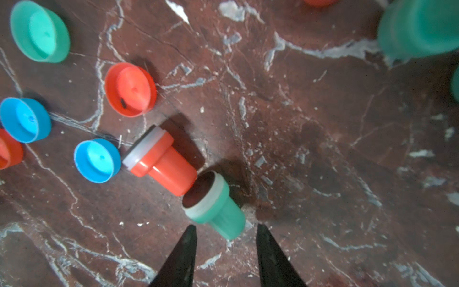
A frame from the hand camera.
L/R of the green cap located at (40,32) w.r.t. gripper	left
finger alignment to the green stamp located at (215,206)	0.6cm to the left, then 2.4cm up
fingertips nearer the red cap located at (130,89) or the red stamp located at (161,161)	the red stamp
the green cap located at (40,32) along-axis offset from the gripper tips	4.3cm
